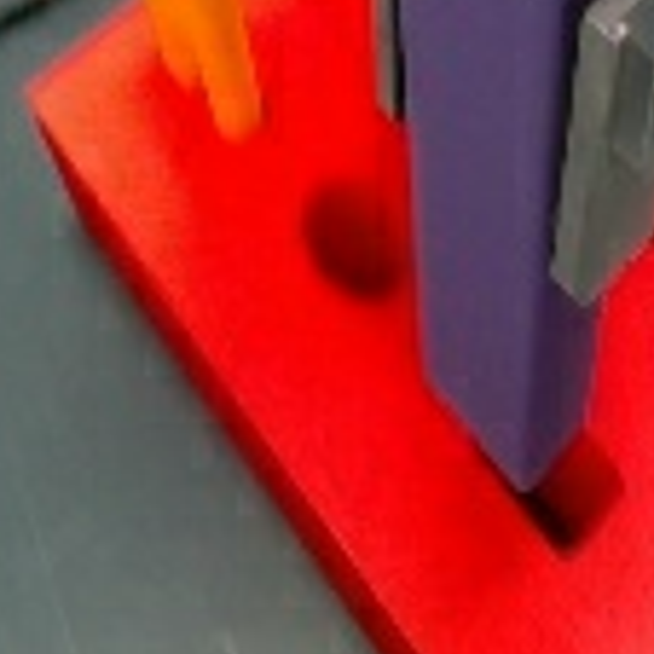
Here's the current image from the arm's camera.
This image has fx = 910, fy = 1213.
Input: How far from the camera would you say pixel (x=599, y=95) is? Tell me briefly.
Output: In camera coordinates, pixel (x=599, y=95) has a depth of 11.1 centimeters.
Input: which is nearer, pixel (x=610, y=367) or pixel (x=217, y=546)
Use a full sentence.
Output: Of pixel (x=610, y=367) and pixel (x=217, y=546), the lower depth value goes to pixel (x=610, y=367).
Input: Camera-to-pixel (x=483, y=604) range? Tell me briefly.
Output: Along the camera's viewing axis, pixel (x=483, y=604) is 21.6 centimeters out.
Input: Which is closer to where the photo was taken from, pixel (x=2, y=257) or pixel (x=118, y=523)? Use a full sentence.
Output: Looking at pixel (x=2, y=257) and pixel (x=118, y=523), what sits nearer the lens is pixel (x=118, y=523).
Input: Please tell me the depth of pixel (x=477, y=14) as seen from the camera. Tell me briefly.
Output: Pixel (x=477, y=14) appears at a camera distance of 12.4 centimeters.
